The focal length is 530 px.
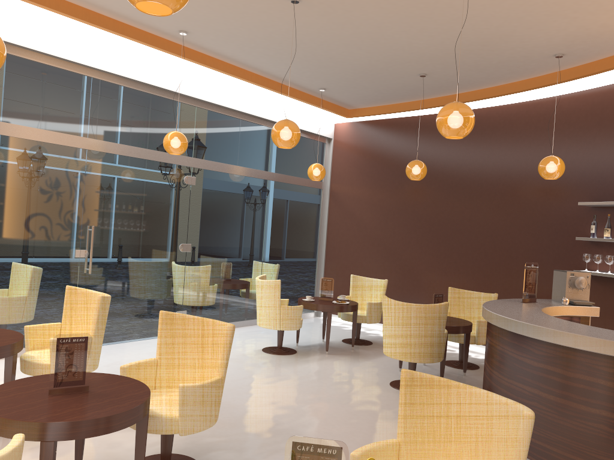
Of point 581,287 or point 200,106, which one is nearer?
point 581,287

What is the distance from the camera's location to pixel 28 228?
20.1 ft

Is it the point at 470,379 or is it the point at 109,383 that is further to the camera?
the point at 470,379

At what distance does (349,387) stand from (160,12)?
4.62 meters

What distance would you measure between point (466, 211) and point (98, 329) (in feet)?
19.7

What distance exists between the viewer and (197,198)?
7991 millimetres

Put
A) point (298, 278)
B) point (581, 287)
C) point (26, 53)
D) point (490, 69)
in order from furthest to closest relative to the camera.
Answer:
point (298, 278) > point (490, 69) > point (26, 53) > point (581, 287)

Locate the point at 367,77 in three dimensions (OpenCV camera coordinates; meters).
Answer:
(0.90, -2.26, 7.87)

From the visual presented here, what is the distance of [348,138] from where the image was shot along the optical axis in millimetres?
10178

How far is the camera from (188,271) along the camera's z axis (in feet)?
26.0

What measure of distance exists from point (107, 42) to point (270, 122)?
3141 millimetres

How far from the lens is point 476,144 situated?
8.43 metres

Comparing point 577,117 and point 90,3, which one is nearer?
point 90,3

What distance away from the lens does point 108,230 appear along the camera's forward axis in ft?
22.6

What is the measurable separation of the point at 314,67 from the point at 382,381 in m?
4.37

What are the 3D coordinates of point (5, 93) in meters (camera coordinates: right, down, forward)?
(-3.32, -1.50, 5.85)

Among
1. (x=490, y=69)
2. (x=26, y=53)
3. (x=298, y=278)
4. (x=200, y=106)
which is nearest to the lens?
(x=26, y=53)

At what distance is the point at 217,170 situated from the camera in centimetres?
826

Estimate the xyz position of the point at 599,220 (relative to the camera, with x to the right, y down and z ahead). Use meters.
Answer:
(3.73, -0.12, 6.77)

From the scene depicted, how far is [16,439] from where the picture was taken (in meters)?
2.35

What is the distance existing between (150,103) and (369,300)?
442 centimetres

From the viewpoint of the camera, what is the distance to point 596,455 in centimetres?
356

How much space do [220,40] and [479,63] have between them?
10.9ft
